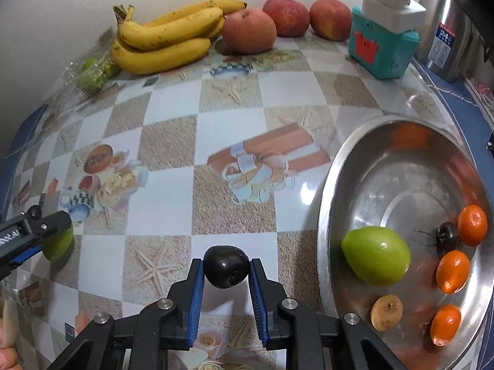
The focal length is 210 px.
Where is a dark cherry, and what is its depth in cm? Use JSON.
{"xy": [225, 266], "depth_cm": 11.4}
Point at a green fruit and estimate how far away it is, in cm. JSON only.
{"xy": [377, 253], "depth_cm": 10.1}
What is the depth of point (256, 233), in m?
0.154
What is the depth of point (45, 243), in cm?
14.5
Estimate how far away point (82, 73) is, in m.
0.237
